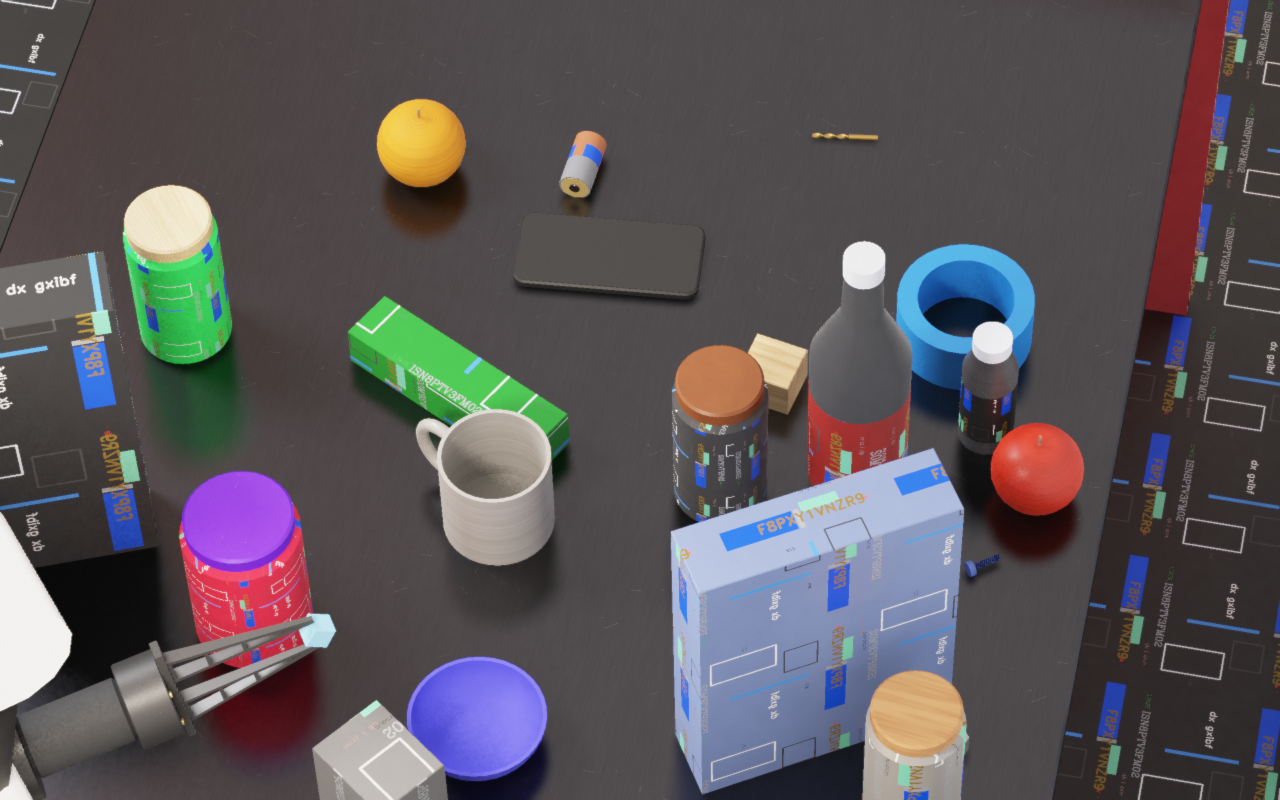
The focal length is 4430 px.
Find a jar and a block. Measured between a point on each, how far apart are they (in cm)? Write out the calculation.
Jar: pixel (177, 274), depth ≈ 340.3 cm
Block: pixel (780, 370), depth ≈ 344.5 cm
Difference in the image plane ≈ 47.0 cm
Depth difference = 344.5 - 340.3 = 4.2 cm
Straight-line distance = sqrt(difference in the image plane^2 + depth difference^2) = sqrt(47.0^2 + 4.2^2) = 47.2 cm
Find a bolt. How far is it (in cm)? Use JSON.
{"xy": [974, 567], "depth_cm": 336.2}
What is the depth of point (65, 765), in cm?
312.5
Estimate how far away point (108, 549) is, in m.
3.390
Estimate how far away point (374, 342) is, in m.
3.463
